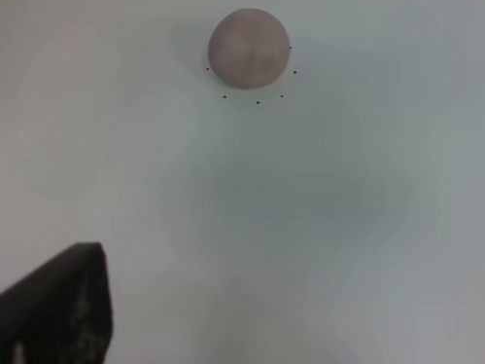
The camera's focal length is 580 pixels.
- How much reach is still needed along the approach axis to get level with the peach, in centimeters?
- about 38.2cm
- lateral delta fingertips to the peach
(in centimeters)
- 5.2cm to the left
